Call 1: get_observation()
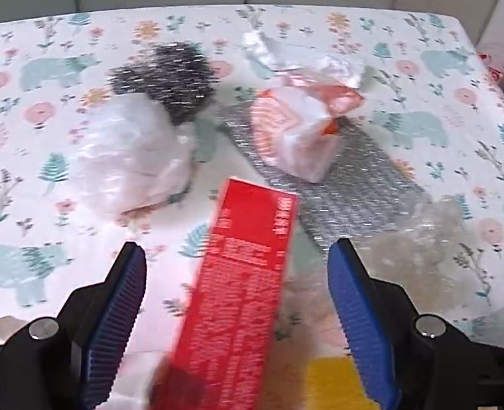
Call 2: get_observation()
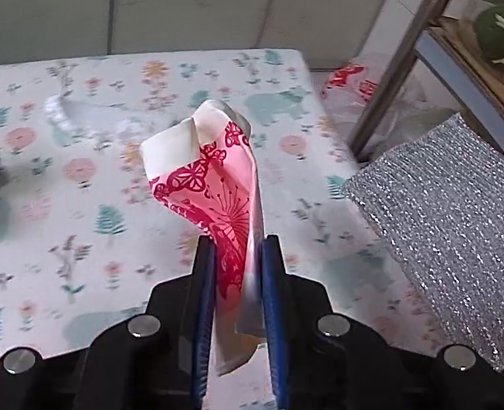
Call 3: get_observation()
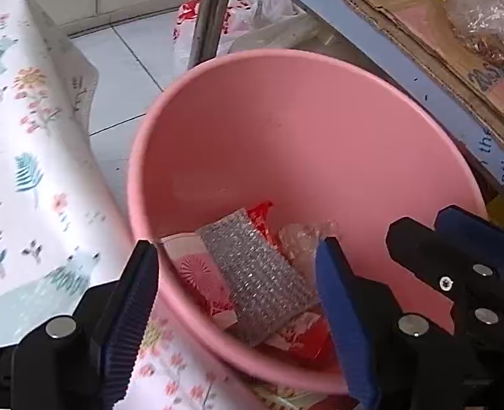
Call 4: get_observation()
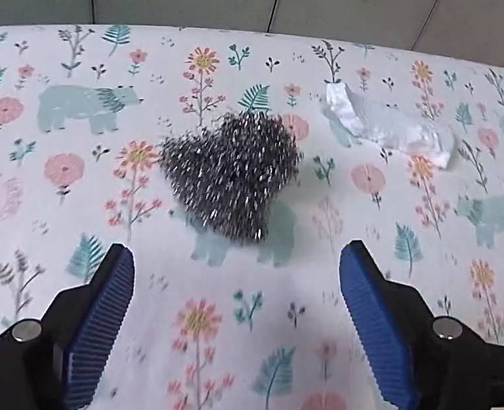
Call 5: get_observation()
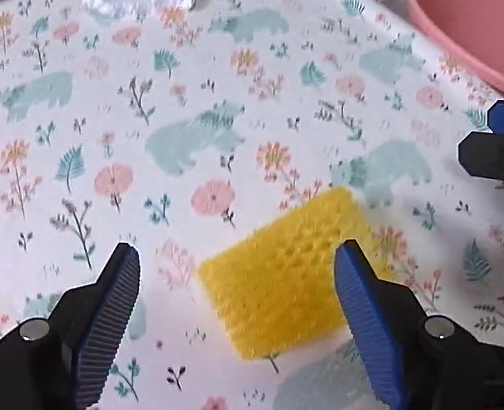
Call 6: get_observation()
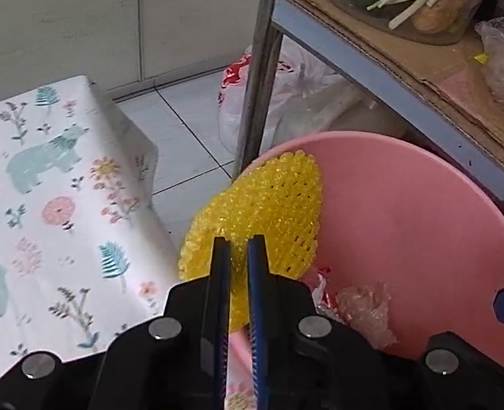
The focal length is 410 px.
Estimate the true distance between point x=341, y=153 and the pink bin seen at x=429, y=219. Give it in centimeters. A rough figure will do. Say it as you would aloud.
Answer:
Ten centimetres.
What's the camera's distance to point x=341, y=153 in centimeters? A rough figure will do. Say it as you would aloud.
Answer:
Thirty-one centimetres.
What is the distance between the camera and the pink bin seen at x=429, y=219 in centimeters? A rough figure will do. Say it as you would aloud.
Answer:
Thirty-three centimetres.
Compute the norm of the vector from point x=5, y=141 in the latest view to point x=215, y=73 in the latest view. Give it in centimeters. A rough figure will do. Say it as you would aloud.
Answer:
Ninety-three centimetres.
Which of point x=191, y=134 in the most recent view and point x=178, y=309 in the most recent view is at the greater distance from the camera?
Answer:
Point x=191, y=134 in the most recent view.
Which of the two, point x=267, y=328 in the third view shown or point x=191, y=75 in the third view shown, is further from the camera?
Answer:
Point x=267, y=328 in the third view shown.
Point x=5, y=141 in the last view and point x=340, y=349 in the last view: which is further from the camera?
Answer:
Point x=5, y=141 in the last view.
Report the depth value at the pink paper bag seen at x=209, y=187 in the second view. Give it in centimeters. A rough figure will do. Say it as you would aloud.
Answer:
Thirteen centimetres.
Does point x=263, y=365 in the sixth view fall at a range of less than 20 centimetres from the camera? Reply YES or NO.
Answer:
YES.
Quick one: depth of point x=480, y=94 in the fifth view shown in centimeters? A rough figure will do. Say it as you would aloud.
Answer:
Twenty-seven centimetres.
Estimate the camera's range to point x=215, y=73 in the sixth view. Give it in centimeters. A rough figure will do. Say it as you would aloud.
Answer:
One hundred twelve centimetres.
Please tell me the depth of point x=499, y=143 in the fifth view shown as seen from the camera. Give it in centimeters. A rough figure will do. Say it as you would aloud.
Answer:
Fourteen centimetres.
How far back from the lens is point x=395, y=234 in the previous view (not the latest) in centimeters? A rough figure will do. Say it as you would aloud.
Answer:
Twenty-one centimetres.
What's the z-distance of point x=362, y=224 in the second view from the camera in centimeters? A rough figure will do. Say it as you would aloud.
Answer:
Thirty-one centimetres.
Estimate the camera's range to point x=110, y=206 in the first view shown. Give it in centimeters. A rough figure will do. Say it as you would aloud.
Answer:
Twenty-one centimetres.
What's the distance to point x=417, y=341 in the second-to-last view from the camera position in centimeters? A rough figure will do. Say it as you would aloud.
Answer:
Eight centimetres.
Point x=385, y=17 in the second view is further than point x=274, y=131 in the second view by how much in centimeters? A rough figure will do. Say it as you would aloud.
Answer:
Seventy-four centimetres.
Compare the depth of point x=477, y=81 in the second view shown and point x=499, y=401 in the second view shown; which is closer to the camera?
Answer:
Point x=499, y=401 in the second view shown.
